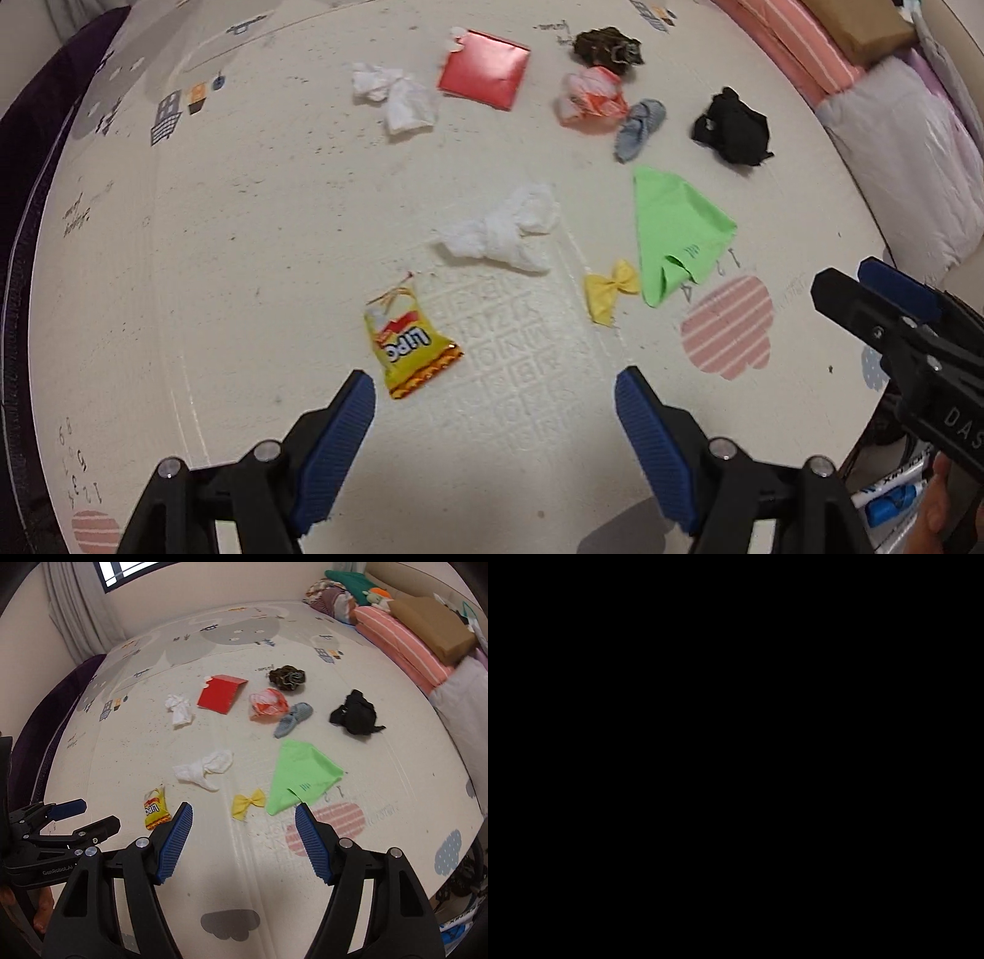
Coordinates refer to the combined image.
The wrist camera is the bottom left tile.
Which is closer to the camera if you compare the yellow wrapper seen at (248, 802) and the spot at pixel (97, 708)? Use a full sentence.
Between the spot at pixel (97, 708) and the yellow wrapper seen at (248, 802), the nearer to the camera turns out to be the yellow wrapper seen at (248, 802).
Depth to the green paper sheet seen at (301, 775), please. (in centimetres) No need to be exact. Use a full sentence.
Relative to the camera, the green paper sheet seen at (301, 775) sits at a depth of 36 cm.
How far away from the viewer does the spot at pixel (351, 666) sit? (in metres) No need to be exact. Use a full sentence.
The distance between the lens and the spot at pixel (351, 666) is 0.53 m.
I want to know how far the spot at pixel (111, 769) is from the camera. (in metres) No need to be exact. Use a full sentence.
The camera sees the spot at pixel (111, 769) at a depth of 0.42 m.
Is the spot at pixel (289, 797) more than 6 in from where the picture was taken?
yes
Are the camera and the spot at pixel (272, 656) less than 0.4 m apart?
no
